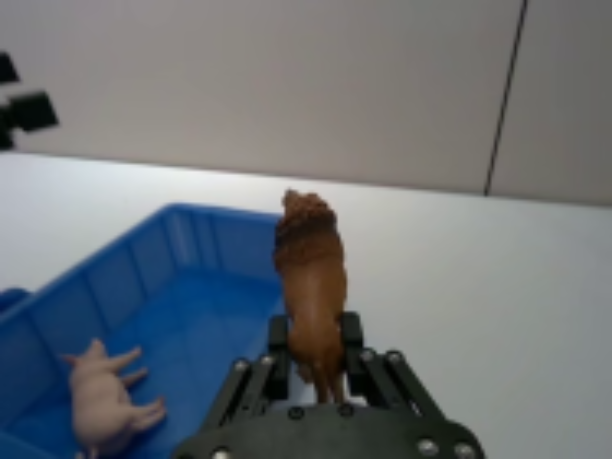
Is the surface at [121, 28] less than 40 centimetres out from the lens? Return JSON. {"value": false}
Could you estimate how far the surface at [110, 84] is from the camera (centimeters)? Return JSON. {"value_cm": 63.9}
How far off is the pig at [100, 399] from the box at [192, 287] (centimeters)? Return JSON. {"value_cm": 15.1}
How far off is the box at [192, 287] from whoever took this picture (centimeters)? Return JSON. {"value_cm": 36.9}
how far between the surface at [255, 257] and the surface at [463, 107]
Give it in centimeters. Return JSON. {"value_cm": 33.1}
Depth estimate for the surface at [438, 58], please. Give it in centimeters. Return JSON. {"value_cm": 46.3}
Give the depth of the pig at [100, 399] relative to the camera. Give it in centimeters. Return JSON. {"value_cm": 22.6}
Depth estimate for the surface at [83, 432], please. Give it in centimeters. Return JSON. {"value_cm": 21.3}
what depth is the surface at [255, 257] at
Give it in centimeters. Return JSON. {"value_cm": 36.3}
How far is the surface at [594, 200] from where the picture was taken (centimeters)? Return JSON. {"value_cm": 47.8}
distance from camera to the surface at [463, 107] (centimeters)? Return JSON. {"value_cm": 47.9}
